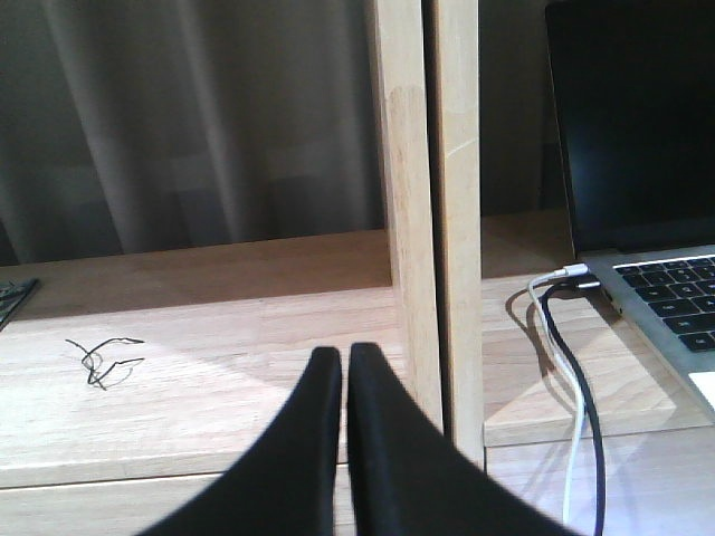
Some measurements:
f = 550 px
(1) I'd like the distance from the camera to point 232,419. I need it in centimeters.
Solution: Roughly 35.7 cm from the viewpoint.
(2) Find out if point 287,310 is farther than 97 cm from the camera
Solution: No
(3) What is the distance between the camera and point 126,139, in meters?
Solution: Around 0.634 m.
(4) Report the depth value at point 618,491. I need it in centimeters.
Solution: 32.9 cm or so.
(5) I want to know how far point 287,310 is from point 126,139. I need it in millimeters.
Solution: That's roughly 316 mm.
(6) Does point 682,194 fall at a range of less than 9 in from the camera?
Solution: No
